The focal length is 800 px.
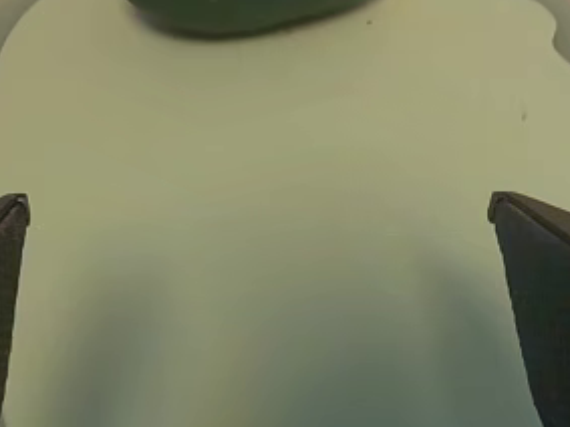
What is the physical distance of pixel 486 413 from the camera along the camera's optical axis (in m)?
0.175

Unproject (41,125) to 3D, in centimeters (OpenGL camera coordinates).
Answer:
(-7.7, 2.8, -24.3)

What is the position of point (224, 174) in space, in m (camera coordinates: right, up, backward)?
(-0.018, 0.011, -0.226)

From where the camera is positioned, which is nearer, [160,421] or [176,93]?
[160,421]

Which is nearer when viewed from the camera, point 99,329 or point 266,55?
point 99,329

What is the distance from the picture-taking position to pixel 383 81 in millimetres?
251

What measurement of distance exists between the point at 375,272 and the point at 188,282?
0.047 m

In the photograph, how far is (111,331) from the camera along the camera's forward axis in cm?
19.1

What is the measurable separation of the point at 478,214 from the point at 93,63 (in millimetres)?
136

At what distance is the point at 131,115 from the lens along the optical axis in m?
0.245

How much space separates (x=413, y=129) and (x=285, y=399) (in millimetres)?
94

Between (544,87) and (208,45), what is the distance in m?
0.108

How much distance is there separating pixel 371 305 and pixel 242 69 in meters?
0.100

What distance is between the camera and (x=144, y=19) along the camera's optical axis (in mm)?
281

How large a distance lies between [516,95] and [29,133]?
0.149 metres

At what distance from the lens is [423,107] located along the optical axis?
0.242 metres

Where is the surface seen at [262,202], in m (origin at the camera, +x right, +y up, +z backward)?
(-0.006, 0.003, -0.218)

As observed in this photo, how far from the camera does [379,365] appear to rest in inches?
7.22

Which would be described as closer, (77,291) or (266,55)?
(77,291)

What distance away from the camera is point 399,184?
22.0 cm

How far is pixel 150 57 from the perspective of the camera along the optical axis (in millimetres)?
265
